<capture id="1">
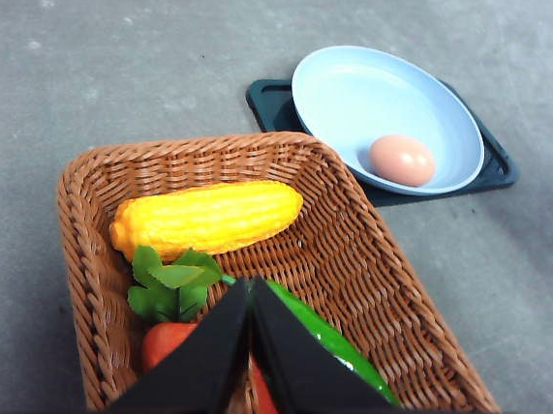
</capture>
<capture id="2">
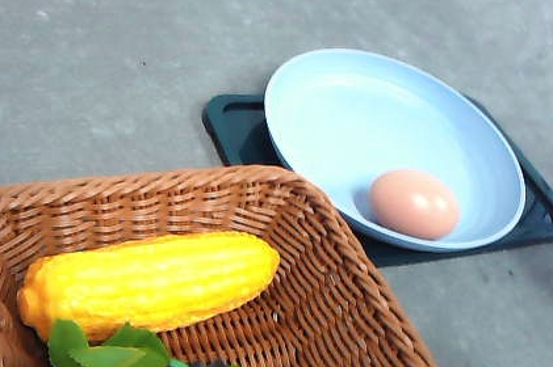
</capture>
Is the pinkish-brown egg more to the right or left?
Right.

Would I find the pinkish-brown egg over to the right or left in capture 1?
Right.

